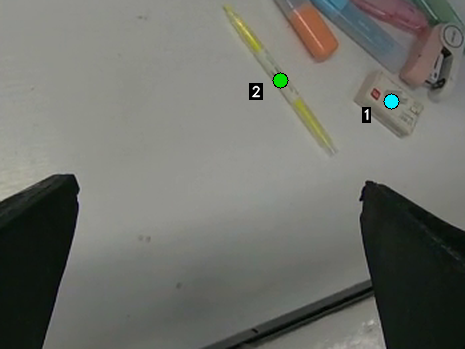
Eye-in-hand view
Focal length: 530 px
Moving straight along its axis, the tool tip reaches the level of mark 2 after 21.0 centimetres.
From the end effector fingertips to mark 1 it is 31.4 centimetres.
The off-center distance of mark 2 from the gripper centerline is 3.8 centimetres to the right.
